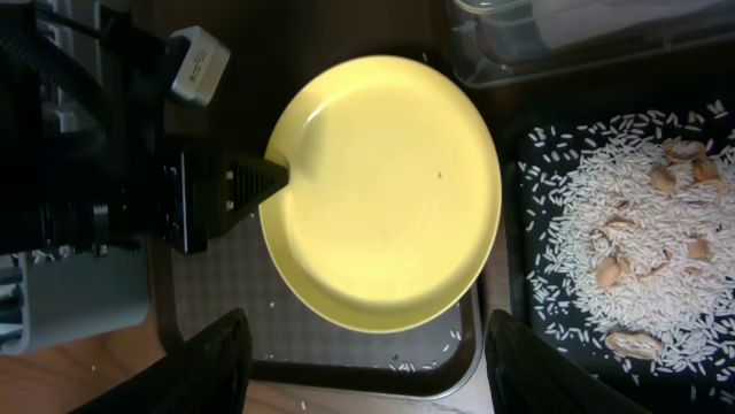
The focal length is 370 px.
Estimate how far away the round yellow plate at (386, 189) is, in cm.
25.6
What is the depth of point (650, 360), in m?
0.21
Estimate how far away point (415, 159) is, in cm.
26.2
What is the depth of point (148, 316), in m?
0.38
